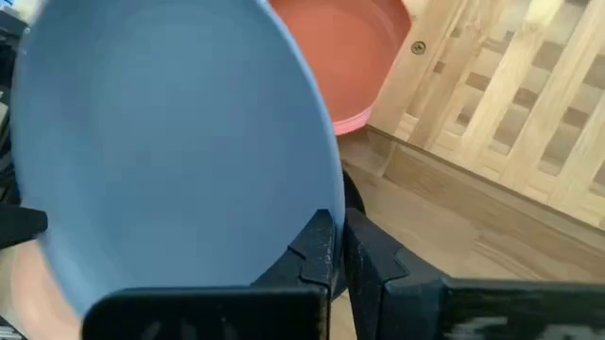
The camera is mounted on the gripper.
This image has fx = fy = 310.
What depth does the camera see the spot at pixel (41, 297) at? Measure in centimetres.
46cm.
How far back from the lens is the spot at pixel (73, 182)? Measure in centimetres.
18cm.
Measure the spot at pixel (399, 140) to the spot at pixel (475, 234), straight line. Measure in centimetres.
20cm.
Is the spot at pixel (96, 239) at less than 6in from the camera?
No.
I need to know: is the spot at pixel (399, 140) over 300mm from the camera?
No.
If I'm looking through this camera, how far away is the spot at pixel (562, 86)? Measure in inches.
7in.
